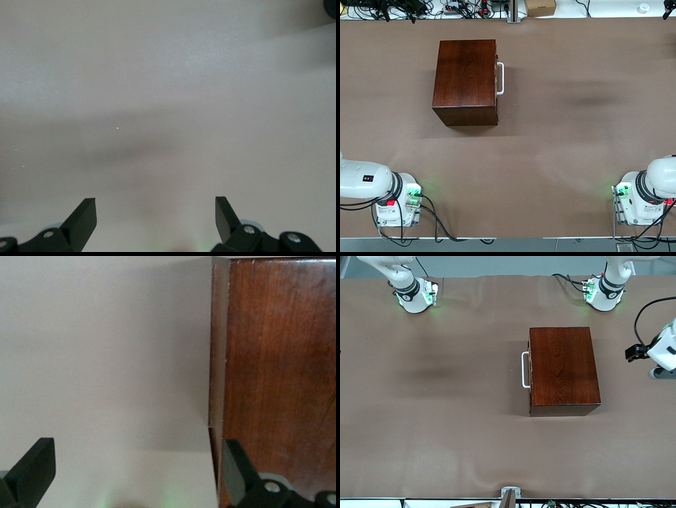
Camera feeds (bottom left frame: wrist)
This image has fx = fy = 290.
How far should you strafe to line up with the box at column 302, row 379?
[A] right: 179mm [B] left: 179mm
[A]
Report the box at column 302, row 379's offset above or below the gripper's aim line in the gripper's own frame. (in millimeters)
Up: 8mm.
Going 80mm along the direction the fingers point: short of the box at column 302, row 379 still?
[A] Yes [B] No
[A]
